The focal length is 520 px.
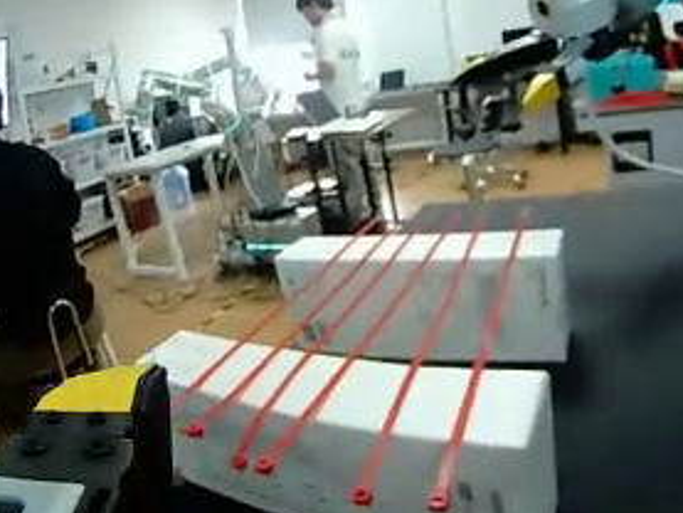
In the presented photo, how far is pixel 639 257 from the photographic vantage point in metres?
0.579

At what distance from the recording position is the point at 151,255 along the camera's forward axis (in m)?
3.764

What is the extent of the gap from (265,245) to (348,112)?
93.2 cm

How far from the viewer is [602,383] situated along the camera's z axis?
0.391m

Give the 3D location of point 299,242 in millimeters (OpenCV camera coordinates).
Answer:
(-45, -14, 566)

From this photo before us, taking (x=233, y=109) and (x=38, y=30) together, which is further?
(x=38, y=30)

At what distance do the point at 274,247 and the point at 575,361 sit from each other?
2.543 metres

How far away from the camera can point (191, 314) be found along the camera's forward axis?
2.712m

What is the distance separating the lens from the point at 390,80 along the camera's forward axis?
17.141 ft

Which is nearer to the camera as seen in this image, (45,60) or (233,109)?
(233,109)

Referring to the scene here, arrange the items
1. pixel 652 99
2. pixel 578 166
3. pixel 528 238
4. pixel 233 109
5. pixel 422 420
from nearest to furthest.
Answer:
1. pixel 422 420
2. pixel 528 238
3. pixel 652 99
4. pixel 233 109
5. pixel 578 166

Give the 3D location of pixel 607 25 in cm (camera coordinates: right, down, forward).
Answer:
(30.8, -26.8, 51.2)

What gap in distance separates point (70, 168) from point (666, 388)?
477.0 centimetres

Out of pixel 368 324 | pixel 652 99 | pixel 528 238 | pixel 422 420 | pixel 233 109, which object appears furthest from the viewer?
pixel 233 109

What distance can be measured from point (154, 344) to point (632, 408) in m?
2.398

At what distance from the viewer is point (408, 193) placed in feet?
13.219

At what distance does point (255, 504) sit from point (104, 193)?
4.921 meters

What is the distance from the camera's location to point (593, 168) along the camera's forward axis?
367.0cm

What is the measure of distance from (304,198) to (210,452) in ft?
9.092

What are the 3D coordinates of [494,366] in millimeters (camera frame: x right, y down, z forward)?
(137, 106, 468)

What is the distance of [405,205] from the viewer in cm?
376.3

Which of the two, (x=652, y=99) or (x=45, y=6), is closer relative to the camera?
(x=652, y=99)

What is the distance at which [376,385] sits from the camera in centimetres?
29.1
